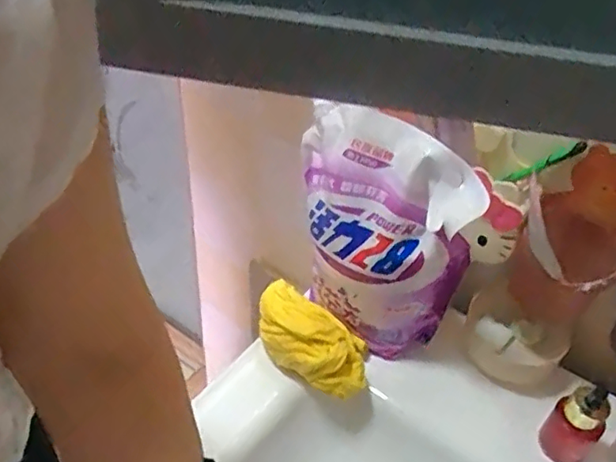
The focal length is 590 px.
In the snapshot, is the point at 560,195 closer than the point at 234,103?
Yes

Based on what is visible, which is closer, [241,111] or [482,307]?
[482,307]

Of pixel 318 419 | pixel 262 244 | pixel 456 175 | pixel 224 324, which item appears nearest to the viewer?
pixel 456 175

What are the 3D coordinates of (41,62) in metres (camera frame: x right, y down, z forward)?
(-0.100, -0.063, 0.221)

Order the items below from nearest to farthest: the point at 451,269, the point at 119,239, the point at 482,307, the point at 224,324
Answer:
the point at 119,239 < the point at 451,269 < the point at 482,307 < the point at 224,324

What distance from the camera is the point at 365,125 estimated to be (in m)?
0.55

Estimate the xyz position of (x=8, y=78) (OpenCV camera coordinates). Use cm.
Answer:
(-10.8, -5.5, 21.2)

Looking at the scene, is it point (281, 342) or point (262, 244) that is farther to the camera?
point (262, 244)

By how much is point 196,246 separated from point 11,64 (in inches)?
33.08

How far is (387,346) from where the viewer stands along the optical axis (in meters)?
0.64

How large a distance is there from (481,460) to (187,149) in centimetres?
64.6

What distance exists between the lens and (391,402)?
0.64 meters

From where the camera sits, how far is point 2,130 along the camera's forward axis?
0.22 m

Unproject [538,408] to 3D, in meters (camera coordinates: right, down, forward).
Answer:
(0.236, 0.182, 0.605)

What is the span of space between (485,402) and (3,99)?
21.89 inches

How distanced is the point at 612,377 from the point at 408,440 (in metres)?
0.25

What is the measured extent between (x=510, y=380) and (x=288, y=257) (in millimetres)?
395

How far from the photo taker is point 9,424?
0.50 m

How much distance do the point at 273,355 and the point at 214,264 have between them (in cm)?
42.9

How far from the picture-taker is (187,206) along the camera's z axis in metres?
1.02

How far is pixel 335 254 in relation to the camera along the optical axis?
601 millimetres

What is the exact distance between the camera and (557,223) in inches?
23.64

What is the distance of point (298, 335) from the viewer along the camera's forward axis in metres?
0.60
